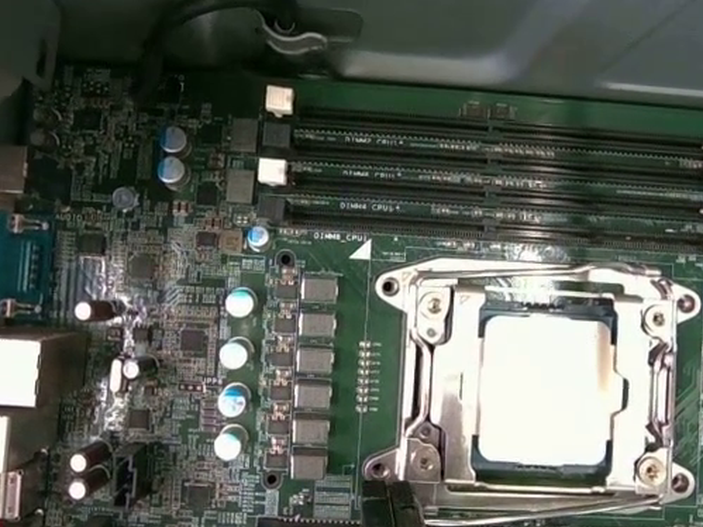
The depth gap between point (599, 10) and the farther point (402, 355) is 4.0 cm.
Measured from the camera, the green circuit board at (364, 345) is 16.9 cm away.
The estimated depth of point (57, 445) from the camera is 16.4 cm.
